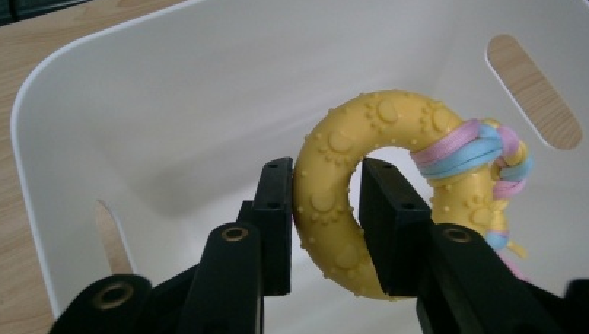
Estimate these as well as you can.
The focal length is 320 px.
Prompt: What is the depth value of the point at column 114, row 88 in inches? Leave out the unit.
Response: 5.8

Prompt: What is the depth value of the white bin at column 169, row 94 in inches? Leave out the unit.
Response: 6.7

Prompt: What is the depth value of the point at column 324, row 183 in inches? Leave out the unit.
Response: 3.3

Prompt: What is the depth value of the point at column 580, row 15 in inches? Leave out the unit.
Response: 6.3

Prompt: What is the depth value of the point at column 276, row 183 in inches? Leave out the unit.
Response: 3.3

